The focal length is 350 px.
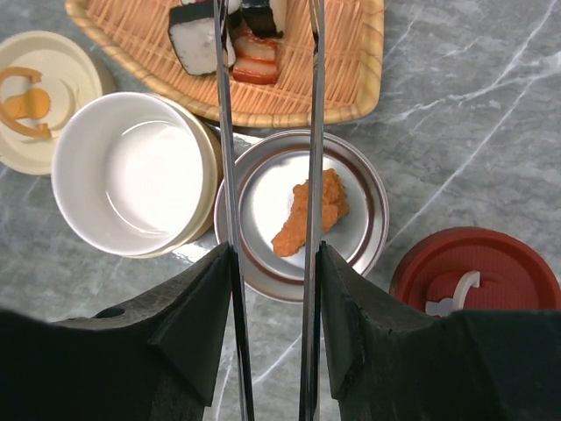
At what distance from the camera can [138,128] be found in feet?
0.853

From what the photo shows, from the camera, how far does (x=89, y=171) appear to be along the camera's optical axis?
25.4 cm

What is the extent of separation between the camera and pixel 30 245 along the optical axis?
0.987ft

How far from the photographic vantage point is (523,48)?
251 mm

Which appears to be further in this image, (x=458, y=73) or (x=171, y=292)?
(x=458, y=73)

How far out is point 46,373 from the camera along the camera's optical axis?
4.1 cm

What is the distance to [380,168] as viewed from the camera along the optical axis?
10.44 inches

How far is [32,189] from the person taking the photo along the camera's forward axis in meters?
0.298

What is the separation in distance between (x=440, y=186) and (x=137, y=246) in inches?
8.86

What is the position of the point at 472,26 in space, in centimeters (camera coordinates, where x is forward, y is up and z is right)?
(25.4, 13.6, 13.8)

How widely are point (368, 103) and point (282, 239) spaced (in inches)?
4.28

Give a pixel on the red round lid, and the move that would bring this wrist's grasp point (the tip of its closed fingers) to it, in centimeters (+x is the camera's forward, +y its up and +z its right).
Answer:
[500,262], offset (9.6, -2.0, 15.8)

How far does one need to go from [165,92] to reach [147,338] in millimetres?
230

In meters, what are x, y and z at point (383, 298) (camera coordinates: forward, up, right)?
(0.087, -0.023, 0.024)

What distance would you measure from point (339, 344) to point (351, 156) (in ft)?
0.513

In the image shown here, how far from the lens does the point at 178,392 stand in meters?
0.078

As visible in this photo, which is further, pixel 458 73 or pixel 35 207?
pixel 35 207

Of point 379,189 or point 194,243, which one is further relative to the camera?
point 194,243
